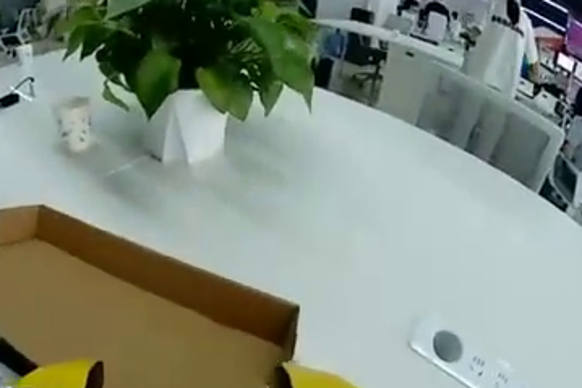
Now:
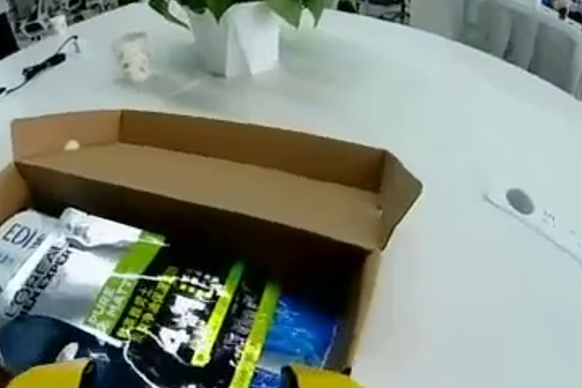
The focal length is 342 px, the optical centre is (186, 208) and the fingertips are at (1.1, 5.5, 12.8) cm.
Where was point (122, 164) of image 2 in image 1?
[28, 281]
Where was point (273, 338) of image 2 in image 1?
out of view
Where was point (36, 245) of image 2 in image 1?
out of view
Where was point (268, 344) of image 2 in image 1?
out of view
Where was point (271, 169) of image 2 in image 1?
[174, 303]
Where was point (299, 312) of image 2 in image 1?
out of view
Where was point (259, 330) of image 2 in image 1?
out of view
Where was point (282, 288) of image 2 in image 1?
out of view
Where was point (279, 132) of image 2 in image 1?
[186, 269]
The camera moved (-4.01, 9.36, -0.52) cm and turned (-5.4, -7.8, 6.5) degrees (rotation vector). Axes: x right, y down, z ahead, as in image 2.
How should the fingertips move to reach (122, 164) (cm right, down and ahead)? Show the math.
In image 1: (28, 281)
Lens distortion: too large to triangulate
Depth ≈ 28.5 cm
Right of the camera = (x - centre x) × depth / focal length = (122 - 186) × 28.5 / 342 = -5.3 cm
Down from the camera = (y - centre y) × depth / focal length = (164 - 208) × 28.5 / 342 = -3.7 cm
From the fingertips = (right, down, depth) - fingertips = (-5.3, -3.7, 28.5) - (1.1, 5.5, 12.8) = (-6.4, -9.2, 15.7) cm
Between the fingers? no
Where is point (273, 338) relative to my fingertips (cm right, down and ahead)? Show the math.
In image 1: out of view, so can't triangulate
Depth ≈ 15.7 cm
Right of the camera ≈ 4.3 cm
Down from the camera ≈ 6.5 cm
From the fingertips = (right, down, depth) - fingertips = (4.3, 6.5, 15.7) - (1.1, 5.5, 12.8) = (3.2, 1.0, 2.9) cm
Between the fingers? no
